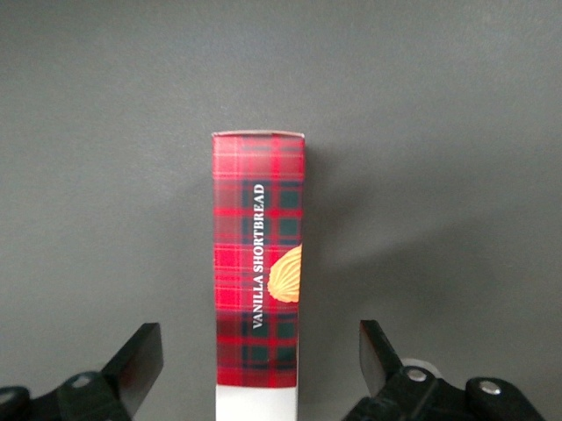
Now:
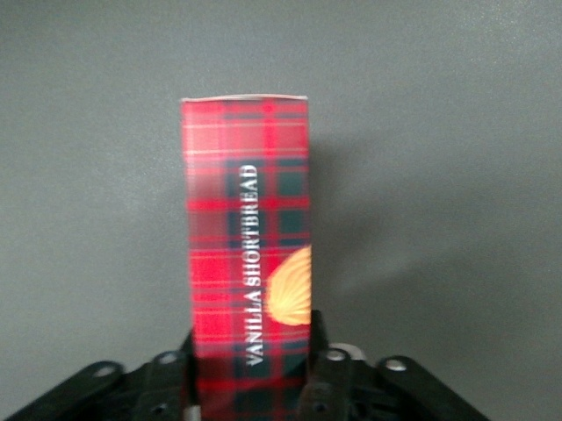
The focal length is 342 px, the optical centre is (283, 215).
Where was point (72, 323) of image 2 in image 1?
[111, 291]
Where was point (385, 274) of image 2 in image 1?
[375, 263]
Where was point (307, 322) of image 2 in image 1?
moved
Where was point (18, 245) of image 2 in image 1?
[67, 224]
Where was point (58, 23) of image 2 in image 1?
[105, 35]
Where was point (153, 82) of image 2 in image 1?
[186, 90]
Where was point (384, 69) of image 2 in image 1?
[384, 90]
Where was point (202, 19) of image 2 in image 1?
[230, 38]
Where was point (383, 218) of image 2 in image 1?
[376, 216]
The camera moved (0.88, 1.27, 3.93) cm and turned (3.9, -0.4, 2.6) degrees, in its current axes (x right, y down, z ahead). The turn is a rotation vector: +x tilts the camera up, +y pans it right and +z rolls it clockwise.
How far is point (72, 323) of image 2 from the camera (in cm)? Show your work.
Same point in image 1: (111, 291)
Lens distortion: small
Corrected for the turn = (111, 291) rotated by (-3.9, 0.4, -2.6) degrees = (115, 323)
Parallax in x = 115 − 72 = 43 px
Pixels from centre = 115 − 283 = -168 px
Depth = (focal length × move right − pixels from centre × move ahead) ÷ parallax = (342 × 0.88 − (-168) × 3.93) ÷ 43 = (300.96 − (-660.24)) ÷ 43 = 961.2 ÷ 43 = 22.4 cm
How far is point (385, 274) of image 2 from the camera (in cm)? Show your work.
Same point in image 1: (375, 263)
Lens distortion: small
Corrected for the turn = (375, 263) rotated by (-3.9, 0.4, -2.6) degrees = (381, 283)
Parallax in y = 283 − 274 = 9 px, too small to triangulate
Depth ≈ 21.2 cm
